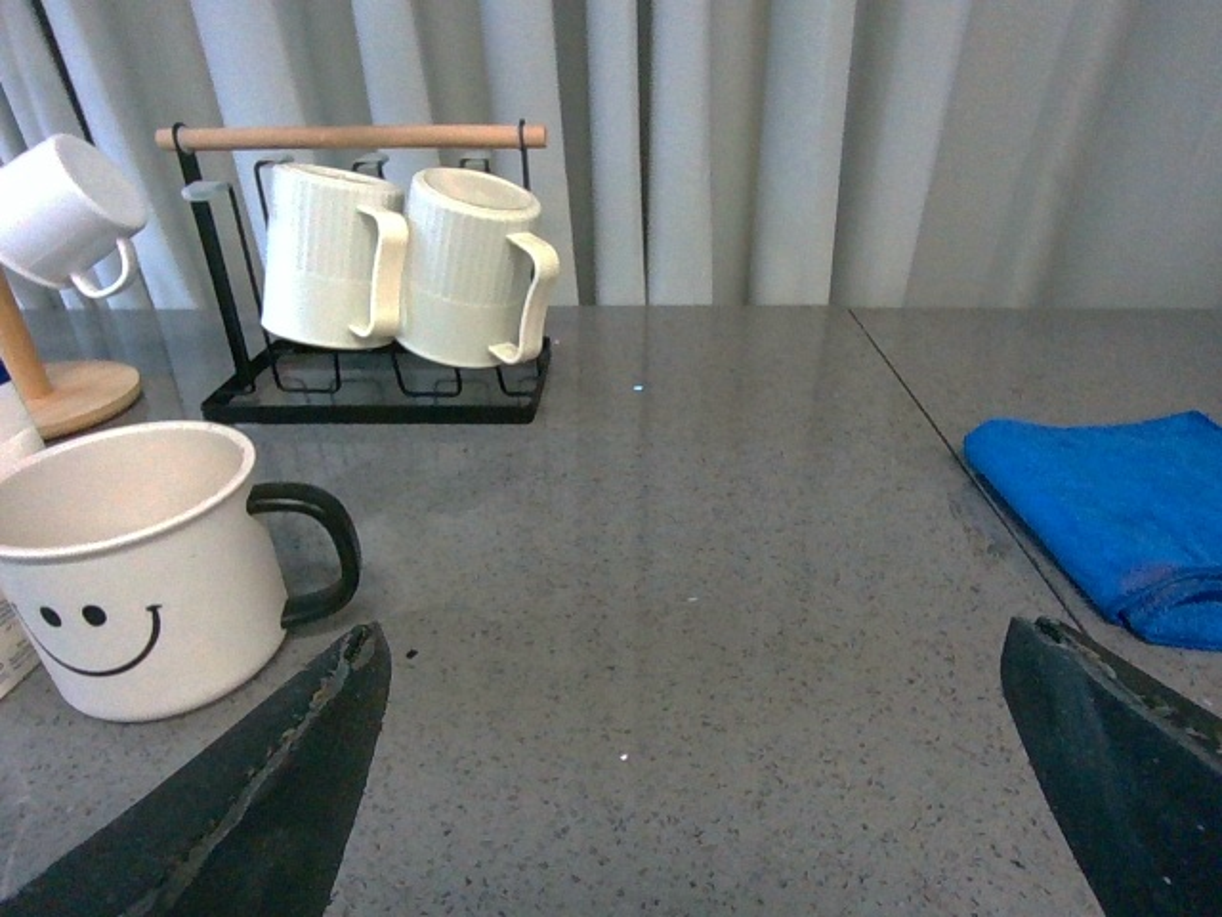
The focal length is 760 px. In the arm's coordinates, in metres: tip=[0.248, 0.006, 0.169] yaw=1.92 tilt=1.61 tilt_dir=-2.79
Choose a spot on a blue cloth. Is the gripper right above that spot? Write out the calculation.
Blue cloth: pixel (1117, 507)
Spot straight below the gripper: below the picture
Gap right in the picture ~ 0.239 m
Gap up in the picture ~ 0.248 m
Picture right, in the arm's axes = (cos(yaw), sin(yaw)) = (cos(1.92), sin(1.92)) = (-0.342, 0.940)
Picture up, in the arm's axes = (-sin(yaw), cos(yaw)) = (-0.940, -0.342)
Move = gap right * picture right + gap up * picture up = 0.239 * (-0.342, 0.940) + 0.248 * (-0.940, -0.342) = (-0.315, 0.140) m
Target = tip + move = (0.248, 0.006) + (-0.315, 0.140) = (-0.067, 0.146) m
Length of the move = sqrt((-0.315)**2 + 0.140**2) = 0.345 m
Lined up (within 0.02 m)? 0.345 >= 0.02, so no
